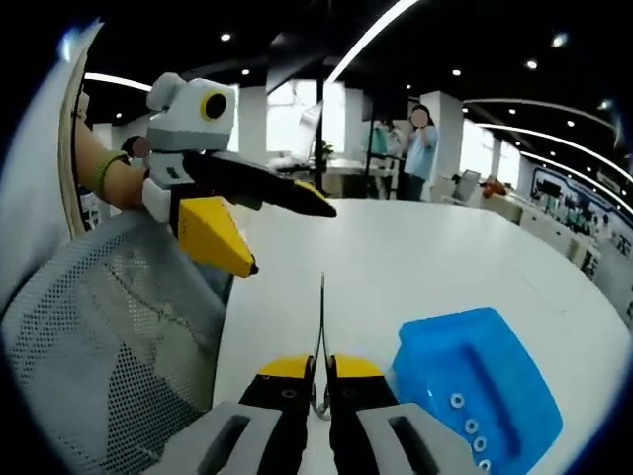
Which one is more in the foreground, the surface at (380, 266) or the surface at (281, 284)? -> surface at (281, 284)
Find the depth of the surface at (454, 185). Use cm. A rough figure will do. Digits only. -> 249
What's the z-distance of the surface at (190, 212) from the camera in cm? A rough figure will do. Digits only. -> 7
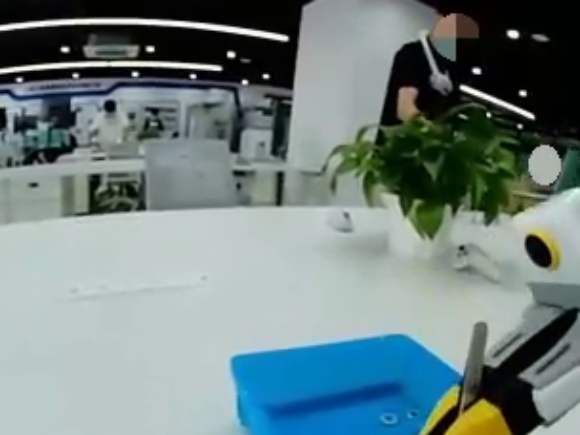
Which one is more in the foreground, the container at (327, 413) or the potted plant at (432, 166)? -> container
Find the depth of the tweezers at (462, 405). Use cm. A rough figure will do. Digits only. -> 19
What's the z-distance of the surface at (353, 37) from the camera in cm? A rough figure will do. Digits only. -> 290
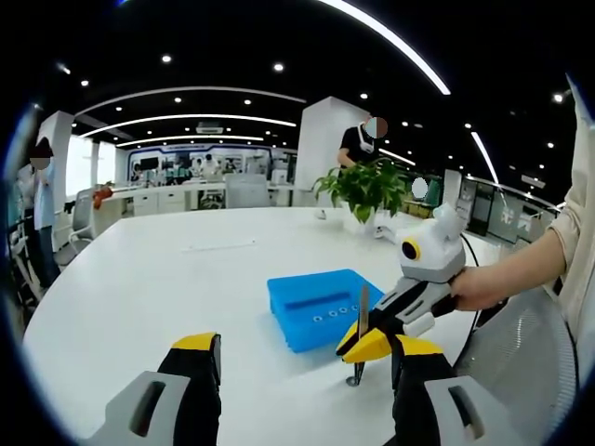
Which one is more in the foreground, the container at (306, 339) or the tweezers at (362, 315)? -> tweezers
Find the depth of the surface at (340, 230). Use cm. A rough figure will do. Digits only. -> 83
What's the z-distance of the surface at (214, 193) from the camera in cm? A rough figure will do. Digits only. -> 398
